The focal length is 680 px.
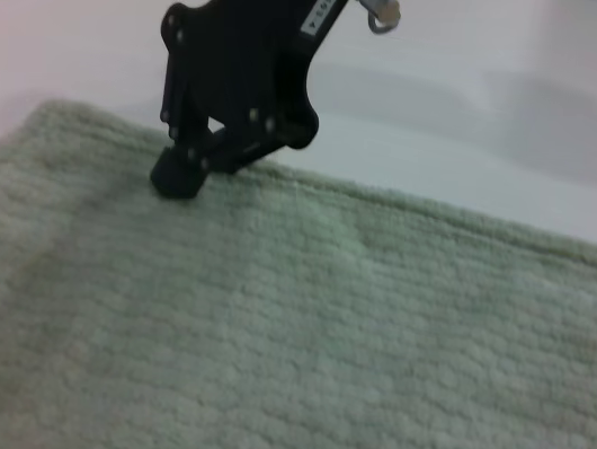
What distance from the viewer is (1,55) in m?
0.413

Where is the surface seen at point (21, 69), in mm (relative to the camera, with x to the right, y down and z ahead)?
(-163, -91, 408)

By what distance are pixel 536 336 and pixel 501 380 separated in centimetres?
3.1

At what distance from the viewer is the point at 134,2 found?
0.469 metres

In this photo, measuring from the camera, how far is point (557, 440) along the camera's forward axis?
288 millimetres

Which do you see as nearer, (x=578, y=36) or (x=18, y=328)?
(x=18, y=328)

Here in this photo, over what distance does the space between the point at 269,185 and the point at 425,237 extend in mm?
86

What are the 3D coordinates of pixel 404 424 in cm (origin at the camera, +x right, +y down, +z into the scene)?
(4.4, 8.4, 28.8)

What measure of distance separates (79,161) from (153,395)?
146 mm

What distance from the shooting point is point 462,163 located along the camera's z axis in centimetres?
39.2

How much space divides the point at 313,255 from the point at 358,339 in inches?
2.02

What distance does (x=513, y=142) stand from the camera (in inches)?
16.00

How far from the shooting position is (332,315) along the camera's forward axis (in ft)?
1.048

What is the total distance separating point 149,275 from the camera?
12.69 inches

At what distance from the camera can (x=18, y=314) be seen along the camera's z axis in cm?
30.2

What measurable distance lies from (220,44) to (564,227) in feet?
0.671

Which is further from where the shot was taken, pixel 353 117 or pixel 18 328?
pixel 353 117

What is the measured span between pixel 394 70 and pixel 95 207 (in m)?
0.211

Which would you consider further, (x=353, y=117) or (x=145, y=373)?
(x=353, y=117)

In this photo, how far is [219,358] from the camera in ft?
0.975

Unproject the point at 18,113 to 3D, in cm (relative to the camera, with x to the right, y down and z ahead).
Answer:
(-15.6, -6.2, 38.4)
